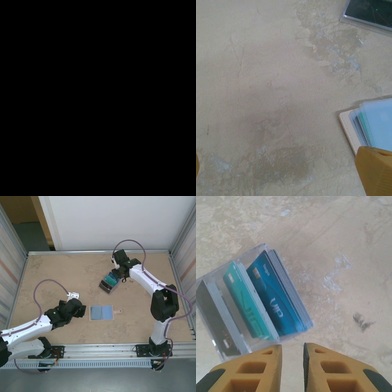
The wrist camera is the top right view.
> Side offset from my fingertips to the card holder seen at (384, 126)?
Looks like 13.1 cm right.
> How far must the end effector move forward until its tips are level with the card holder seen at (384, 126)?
Around 8.6 cm forward.
